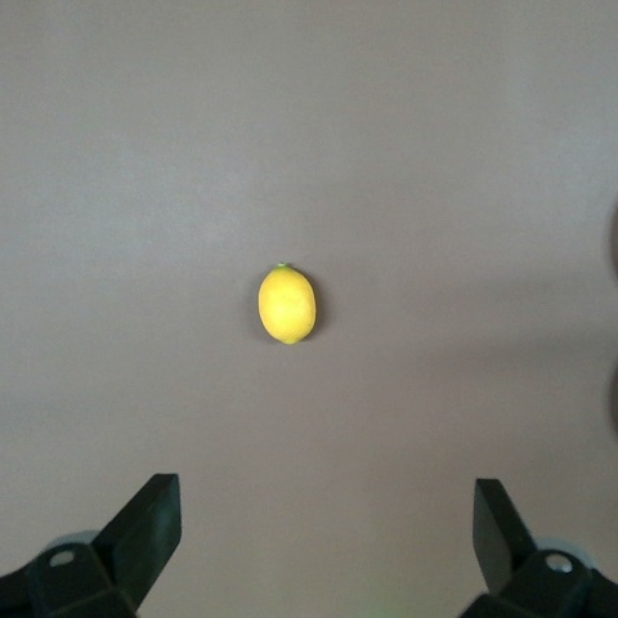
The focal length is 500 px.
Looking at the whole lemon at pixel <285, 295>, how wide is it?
6.0 cm
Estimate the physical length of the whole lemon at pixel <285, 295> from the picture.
8.5 cm
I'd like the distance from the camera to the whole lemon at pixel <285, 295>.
52.8 cm
